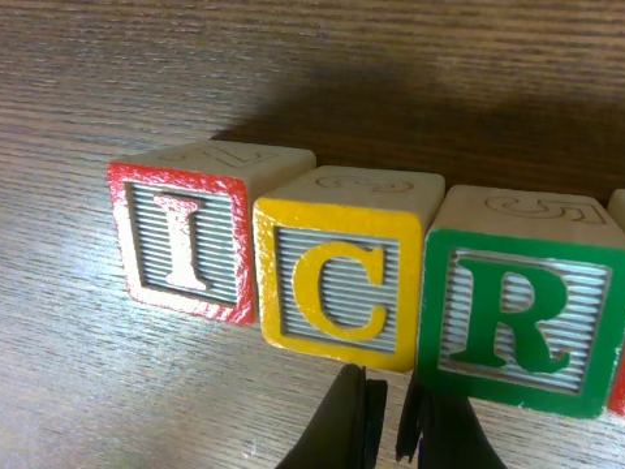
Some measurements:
### If I'm looking through this camera, how far away is the green block, in centimeters?
~6.3 centimetres.

### Planning a pinch grasp on the green block: how wide is it, in centimeters?
~3.0 centimetres.

